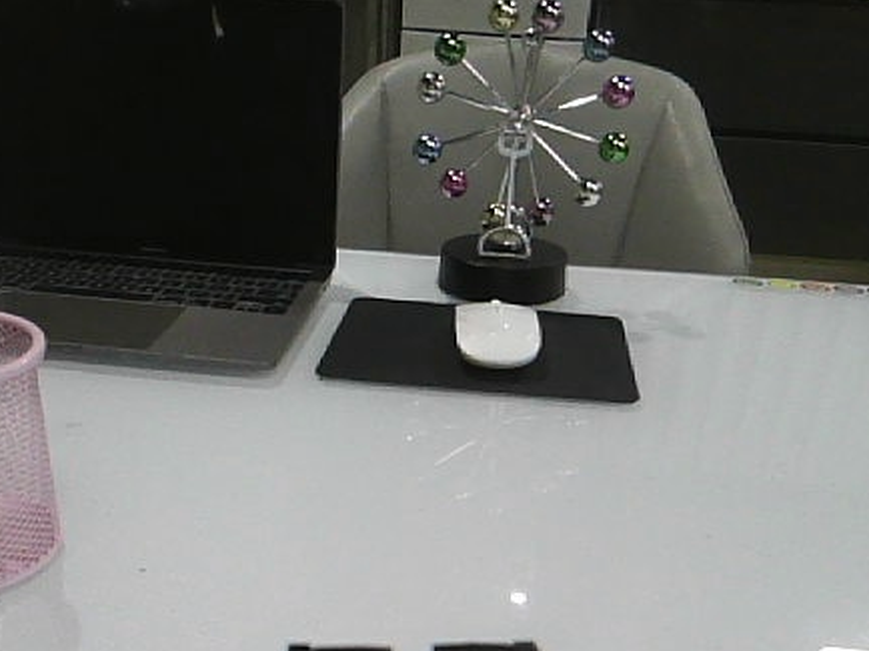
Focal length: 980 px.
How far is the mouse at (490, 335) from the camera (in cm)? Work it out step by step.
Actual size ≈ 5.8 cm
Opposite edges: (455, 335), (541, 335)
Apparent size = 541 − 455 = 86 px
Depth = focal length × actual size / apparent size = 980 × 5.8 / 86 = 66.1 cm
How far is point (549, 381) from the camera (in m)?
0.64
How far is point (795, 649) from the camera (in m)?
0.41
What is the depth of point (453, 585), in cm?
43.8
